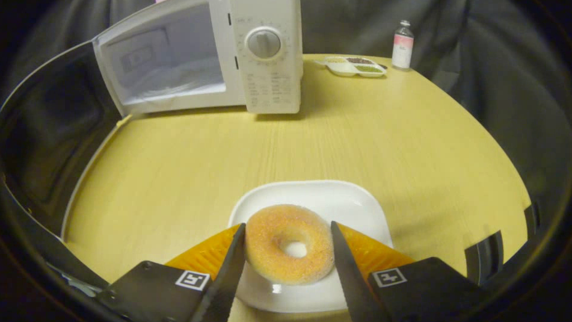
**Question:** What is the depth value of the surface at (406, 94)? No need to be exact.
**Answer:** 35 cm or so.

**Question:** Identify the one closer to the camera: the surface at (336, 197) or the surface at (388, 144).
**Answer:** The surface at (336, 197) is the nearer one.

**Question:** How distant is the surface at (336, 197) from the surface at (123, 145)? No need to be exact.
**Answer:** It comes to 40 cm.

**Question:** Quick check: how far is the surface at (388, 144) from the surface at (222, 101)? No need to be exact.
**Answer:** 28 cm or so.

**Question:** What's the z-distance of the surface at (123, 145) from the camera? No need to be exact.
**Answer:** I'd say 29 cm.

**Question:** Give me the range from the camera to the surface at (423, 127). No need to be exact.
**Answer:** 26 cm, roughly.

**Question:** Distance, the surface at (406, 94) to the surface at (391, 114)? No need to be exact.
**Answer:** approx 13 cm

